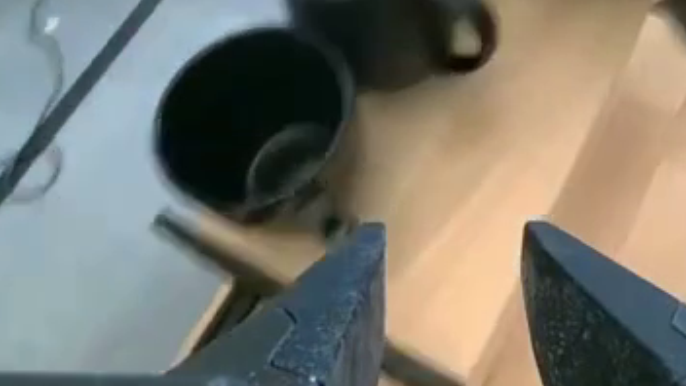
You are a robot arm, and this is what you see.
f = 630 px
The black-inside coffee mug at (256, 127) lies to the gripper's left.
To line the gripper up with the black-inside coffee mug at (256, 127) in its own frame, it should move 4 inches left and 3 inches down.
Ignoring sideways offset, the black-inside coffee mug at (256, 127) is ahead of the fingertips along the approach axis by 11 inches.
